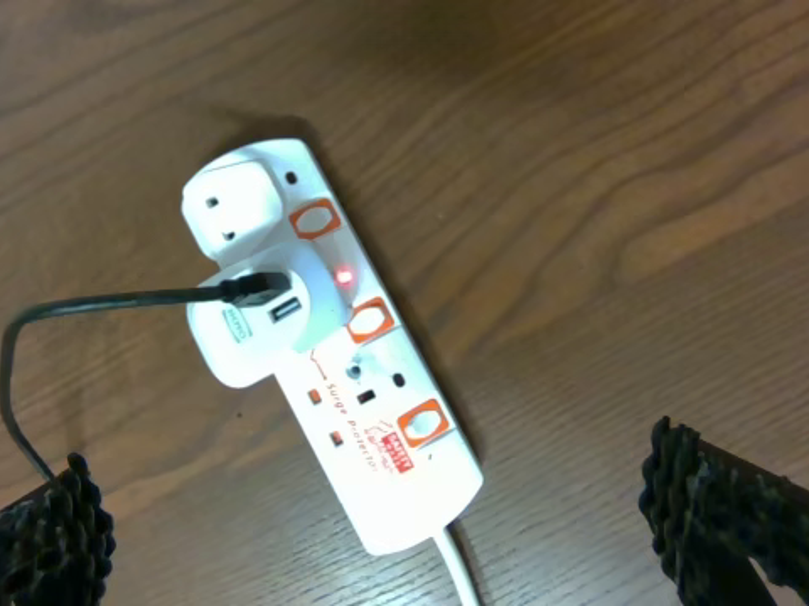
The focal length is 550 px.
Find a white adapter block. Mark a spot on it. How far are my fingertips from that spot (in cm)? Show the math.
Where the fingertips would meet: at (354, 501), depth ≈ 9.5 cm
White adapter block: at (262, 207), depth ≈ 25.9 cm
Forward = object depth - fingertip depth = 25.9 - 9.5 = 16.4 cm
Right of the fingertips ≈ -4.4 cm
Down from the fingertips ≈ -7.9 cm
Distance = √(forward² + right² + down²) = √(16.4² + (-4.4)² + (-7.9)²) = 18.7 cm
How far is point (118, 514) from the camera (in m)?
0.308
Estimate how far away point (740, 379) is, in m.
0.252
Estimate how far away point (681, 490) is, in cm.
8.0
